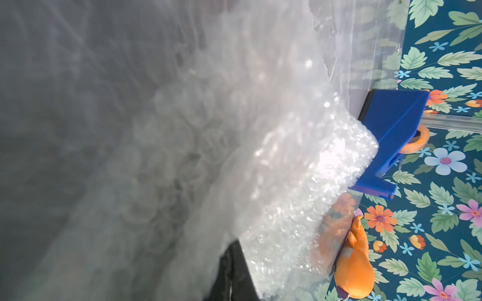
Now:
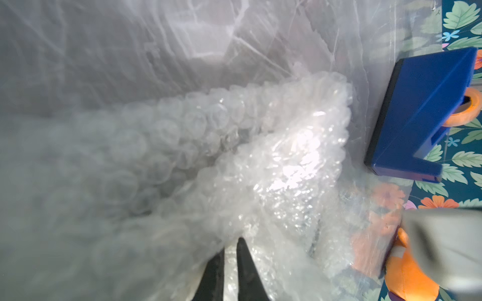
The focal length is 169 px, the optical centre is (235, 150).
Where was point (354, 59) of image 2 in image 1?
[343, 85]
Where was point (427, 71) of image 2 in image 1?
[392, 104]
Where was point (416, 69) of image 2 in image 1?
[383, 100]
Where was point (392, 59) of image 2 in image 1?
[367, 87]
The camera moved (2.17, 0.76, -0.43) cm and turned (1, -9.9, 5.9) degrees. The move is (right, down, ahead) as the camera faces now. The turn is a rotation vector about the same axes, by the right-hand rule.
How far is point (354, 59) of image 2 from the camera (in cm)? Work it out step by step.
Same point in image 1: (343, 85)
Lens distortion: small, but non-square pixels can throw off triangulation
Depth ≈ 16.3 cm
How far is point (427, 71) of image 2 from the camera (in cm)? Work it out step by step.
Same point in image 1: (392, 104)
Lens distortion: small
With the camera's turn undone = (392, 104) rotated by (-1, 9.9, -5.9) degrees = (449, 77)
Parallax in x = 449 - 427 = 22 px
Pixels from centre = 449 - 235 = 214 px
Depth = (focal length × move right - pixels from centre × move ahead) / parallax = (169 × 2.17 - 214 × (-0.43)) / 22 = (366.73 - (-92.02)) / 22 = 458.75 / 22 = 20.9 cm
